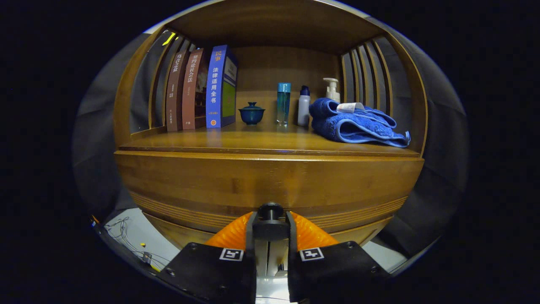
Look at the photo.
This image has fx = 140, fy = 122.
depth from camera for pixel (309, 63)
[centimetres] About 37.0 cm.
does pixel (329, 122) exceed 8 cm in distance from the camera Yes.
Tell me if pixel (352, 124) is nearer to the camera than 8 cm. No.
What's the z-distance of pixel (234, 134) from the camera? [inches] I'd say 8.2 in.
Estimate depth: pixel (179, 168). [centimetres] 11.8 cm or so.
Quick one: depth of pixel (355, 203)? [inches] Its depth is about 5.6 in.
